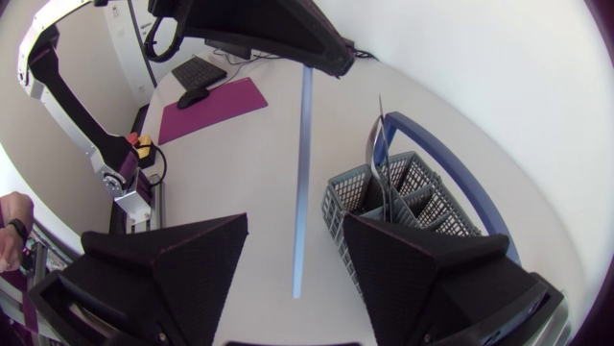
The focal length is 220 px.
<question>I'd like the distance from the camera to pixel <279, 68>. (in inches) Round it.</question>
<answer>32 in</answer>
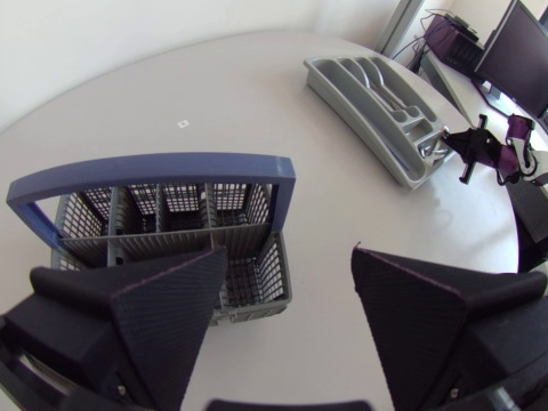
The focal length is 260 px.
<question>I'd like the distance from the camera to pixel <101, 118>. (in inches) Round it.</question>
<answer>16 in</answer>
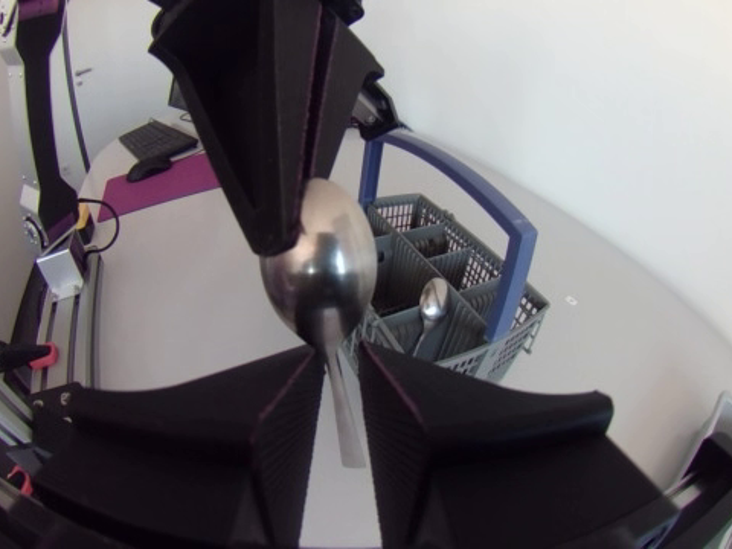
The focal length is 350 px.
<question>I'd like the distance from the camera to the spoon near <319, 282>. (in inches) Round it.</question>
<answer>3 in</answer>
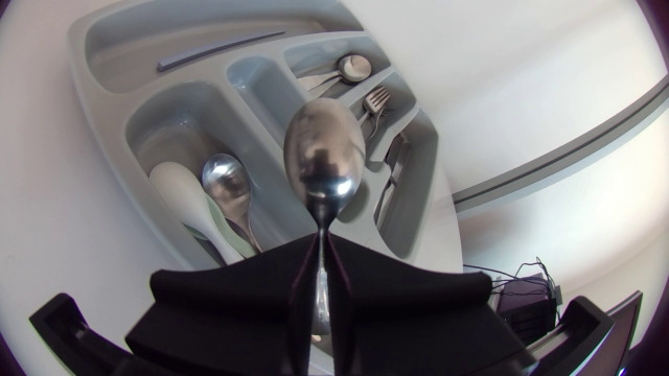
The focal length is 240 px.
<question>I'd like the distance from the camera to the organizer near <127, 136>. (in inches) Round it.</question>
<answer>3 in</answer>
